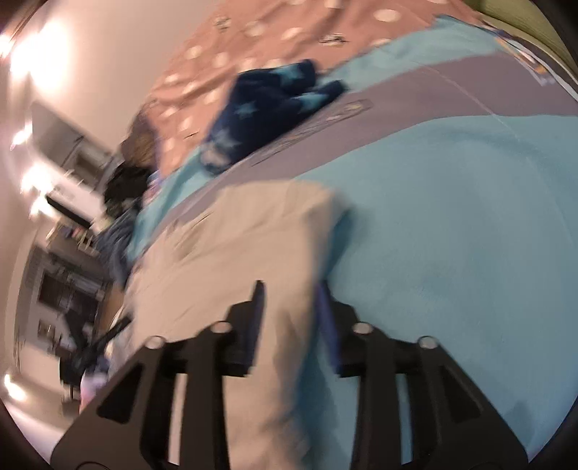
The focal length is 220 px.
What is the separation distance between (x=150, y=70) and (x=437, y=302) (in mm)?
1437

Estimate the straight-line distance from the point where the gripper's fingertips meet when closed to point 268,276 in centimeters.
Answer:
3.7

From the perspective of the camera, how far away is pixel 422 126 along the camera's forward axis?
0.144 meters

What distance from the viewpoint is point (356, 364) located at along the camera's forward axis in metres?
0.063

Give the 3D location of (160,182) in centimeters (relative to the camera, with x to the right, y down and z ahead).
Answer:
(-61.9, -22.8, 92.6)

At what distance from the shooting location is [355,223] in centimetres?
14.6

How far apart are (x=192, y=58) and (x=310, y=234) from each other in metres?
1.080

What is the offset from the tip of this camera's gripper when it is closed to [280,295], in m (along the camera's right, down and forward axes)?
(-0.007, 0.006, 0.013)

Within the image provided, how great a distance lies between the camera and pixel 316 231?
148 millimetres

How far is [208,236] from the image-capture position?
24.9cm

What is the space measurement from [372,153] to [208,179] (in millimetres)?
460

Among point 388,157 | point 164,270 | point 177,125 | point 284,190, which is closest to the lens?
point 388,157

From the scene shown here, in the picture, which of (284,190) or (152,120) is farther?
(152,120)

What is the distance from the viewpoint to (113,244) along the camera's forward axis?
80.7 centimetres

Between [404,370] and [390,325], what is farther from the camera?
[390,325]

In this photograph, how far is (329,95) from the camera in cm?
31.0

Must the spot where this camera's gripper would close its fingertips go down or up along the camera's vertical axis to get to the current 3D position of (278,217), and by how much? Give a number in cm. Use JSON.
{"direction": "up", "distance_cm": 4.7}

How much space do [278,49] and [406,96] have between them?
1.963 feet

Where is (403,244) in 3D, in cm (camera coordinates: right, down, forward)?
(6.7, 0.9, 11.9)

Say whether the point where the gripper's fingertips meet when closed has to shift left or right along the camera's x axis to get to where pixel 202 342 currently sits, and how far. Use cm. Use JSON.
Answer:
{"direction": "left", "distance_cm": 3.2}

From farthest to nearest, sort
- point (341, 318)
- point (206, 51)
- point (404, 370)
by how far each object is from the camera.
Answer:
point (206, 51) → point (341, 318) → point (404, 370)

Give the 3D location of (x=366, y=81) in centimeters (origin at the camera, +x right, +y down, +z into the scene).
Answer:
(13.9, -26.6, 31.8)

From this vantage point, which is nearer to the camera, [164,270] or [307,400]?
[307,400]

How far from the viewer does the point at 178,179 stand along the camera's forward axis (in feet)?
2.043

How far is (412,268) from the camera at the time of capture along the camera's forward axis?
110 millimetres

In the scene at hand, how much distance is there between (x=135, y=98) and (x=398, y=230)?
1550 millimetres

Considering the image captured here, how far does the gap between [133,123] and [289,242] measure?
146.4cm
